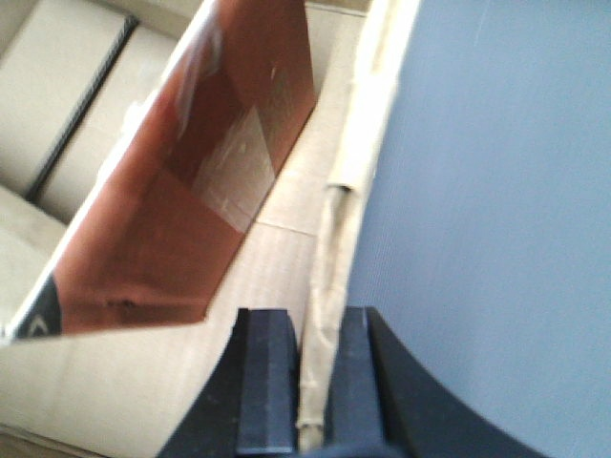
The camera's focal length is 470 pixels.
How far back is the point at 194,309 relative to the point at 257,360, as seen by the camera? Tell me briefly. It's 6.0 inches farther away.
Between the point at 479,101 and the point at 165,199, what's closest to the camera? Tell me briefly. Looks like the point at 165,199.
Depth reading at the point at 301,163? Tell me briefly. Depth: 12.4 inches.
Report the depth value at the point at 237,385. Tell me briefly. Roughly 3.4 inches from the viewpoint.
Report the depth value at the point at 351,25. Tell me briefly. 14.1 inches, roughly.
